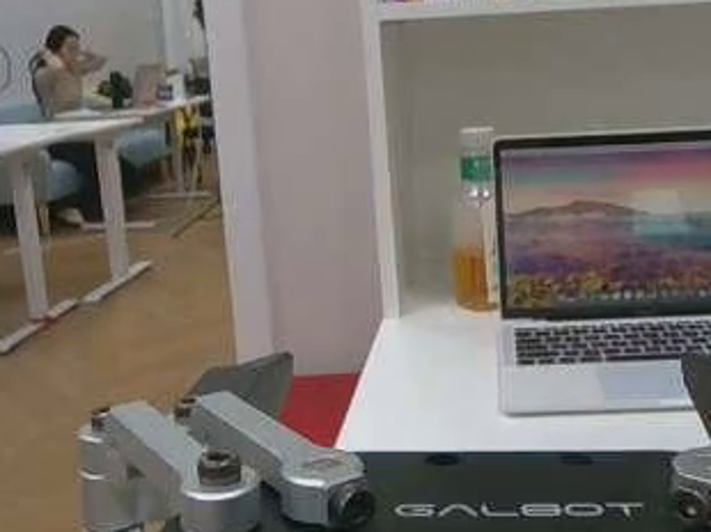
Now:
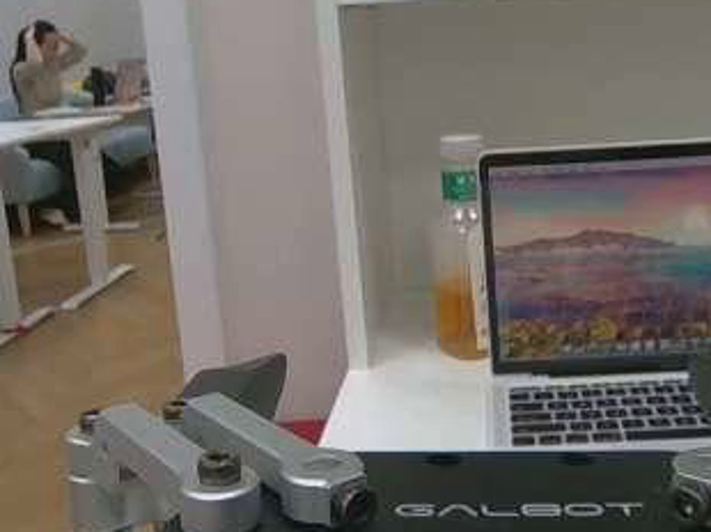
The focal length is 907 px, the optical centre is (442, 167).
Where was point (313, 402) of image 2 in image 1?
[349, 351]
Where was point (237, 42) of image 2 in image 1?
[285, 49]
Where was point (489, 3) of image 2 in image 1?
[502, 20]
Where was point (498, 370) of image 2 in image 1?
[506, 315]
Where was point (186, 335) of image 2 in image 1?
[237, 300]
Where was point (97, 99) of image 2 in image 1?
[115, 103]
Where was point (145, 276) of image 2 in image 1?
[163, 271]
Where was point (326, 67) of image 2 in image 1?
[369, 71]
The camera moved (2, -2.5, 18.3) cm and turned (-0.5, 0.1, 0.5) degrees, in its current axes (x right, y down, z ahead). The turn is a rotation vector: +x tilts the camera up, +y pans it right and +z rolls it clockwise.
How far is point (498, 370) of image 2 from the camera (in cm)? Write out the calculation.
Match in image 1: (506, 315)
Lens distortion: small
Without the rotation = (506, 315) rotated by (0.5, -0.1, -0.5) degrees = (506, 306)
Parallax in y = 306 - 370 = -64 px
Pixels from centre = 306 - 167 = 139 px
Depth = (focal length · move down - pixels from centre · move ahead) / parallax = (907 · (-2.5) - 139 · 18.3) / (-64) = (-2267.5 - 2543.7) / (-64) = -4811.2 / (-64) = 75.2 cm
